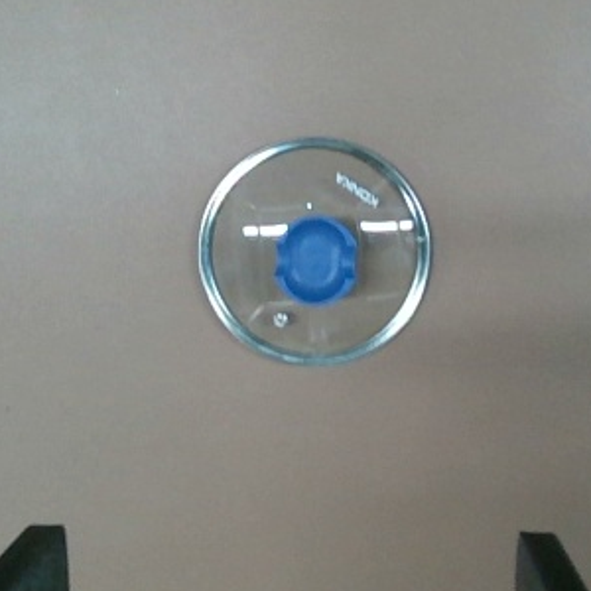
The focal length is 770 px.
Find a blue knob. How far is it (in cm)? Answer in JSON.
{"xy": [316, 270], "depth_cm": 51.9}
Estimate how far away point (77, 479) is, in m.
0.597
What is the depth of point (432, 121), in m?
0.566
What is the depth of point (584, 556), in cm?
62.2
